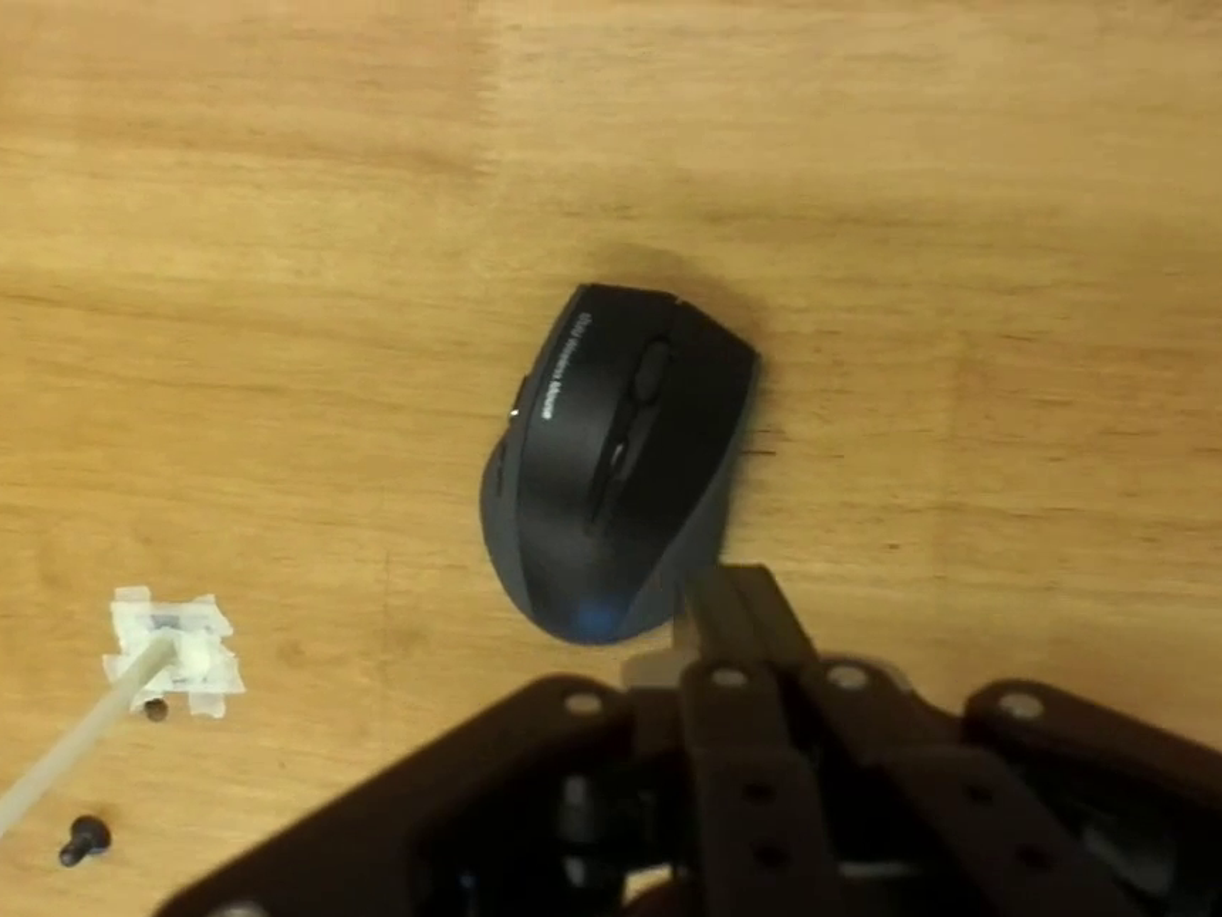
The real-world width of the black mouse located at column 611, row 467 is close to 6.2 centimetres.
